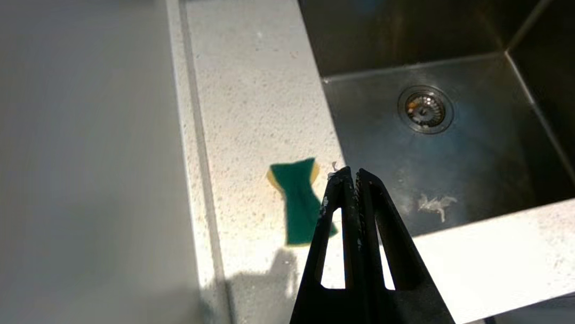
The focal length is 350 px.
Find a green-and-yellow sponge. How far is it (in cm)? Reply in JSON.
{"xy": [300, 205], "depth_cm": 37.2}
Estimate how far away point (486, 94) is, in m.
0.734
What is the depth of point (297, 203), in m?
0.372
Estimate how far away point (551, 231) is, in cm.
39.4
